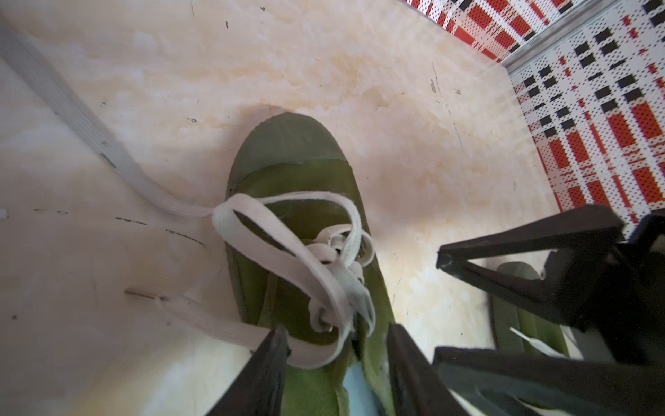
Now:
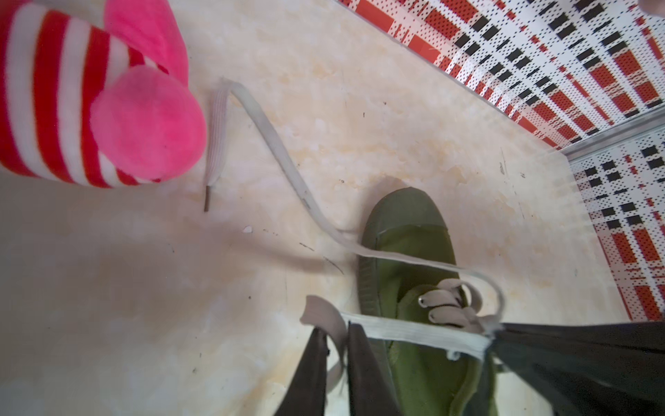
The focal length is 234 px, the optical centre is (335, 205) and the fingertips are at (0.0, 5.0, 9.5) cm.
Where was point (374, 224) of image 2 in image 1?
[232, 171]
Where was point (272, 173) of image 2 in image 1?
[44, 120]
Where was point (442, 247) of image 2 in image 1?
[340, 185]
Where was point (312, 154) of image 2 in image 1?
[132, 85]
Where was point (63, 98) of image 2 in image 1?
out of view
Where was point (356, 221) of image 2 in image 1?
[220, 173]
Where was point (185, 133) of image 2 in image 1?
out of view
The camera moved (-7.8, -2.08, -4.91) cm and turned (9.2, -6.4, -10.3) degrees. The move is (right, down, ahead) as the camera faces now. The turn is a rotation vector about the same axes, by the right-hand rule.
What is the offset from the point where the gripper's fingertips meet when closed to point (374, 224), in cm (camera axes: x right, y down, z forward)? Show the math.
Match in image 1: (232, 171)
Lens distortion: small
Corrected for the turn = (232, 171) rotated by (-9.2, 6.4, 10.3) degrees = (267, 195)
Parallax in x = 267 − 374 = -107 px
Pixels from centre = 267 − 335 = -68 px
Depth = (focal length × move right − pixels from centre × move ahead) / parallax = (234 × (-7.8) − (-68) × (-4.91)) / (-107) = (-1825.2 − 333.88) / (-107) = -2159.08 / (-107) = 20.2 cm
Right of the camera ≈ 3.3 cm
Down from the camera ≈ 1.5 cm
From the fingertips = (right, down, depth) − fingertips = (3.3, 1.5, 20.2) − (0.0, 5.0, 9.5) = (3.3, -3.5, 10.7) cm
Would closing now pinch that exact spot? no
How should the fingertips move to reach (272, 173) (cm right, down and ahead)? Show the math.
Match in image 1: (44, 120)
Lens distortion: small
Corrected for the turn = (44, 120) rotated by (-9.2, 6.4, 10.3) degrees = (128, 128)
Parallax in x = 128 − 272 = -144 px
Pixels from centre = 128 − 335 = -207 px
Depth = (focal length × move right − pixels from centre × move ahead) / parallax = (234 × (-7.8) − (-207) × (-4.91)) / (-144) = (-1825.2 − 1016.37) / (-144) = -2841.57 / (-144) = 19.7 cm
Right of the camera = (x − centre x) × depth / focal length = (272 − 335) × 19.7 / 234 = -5.3 cm
Down from the camera = (y − centre y) × depth / focal length = (173 − 205) × 19.7 / 234 = -2.7 cm
From the fingertips = (right, down, depth) − fingertips = (-5.3, -2.7, 19.7) − (0.0, 5.0, 9.5) = (-5.3, -7.7, 10.2) cm
Would closing now pinch that exact spot? no
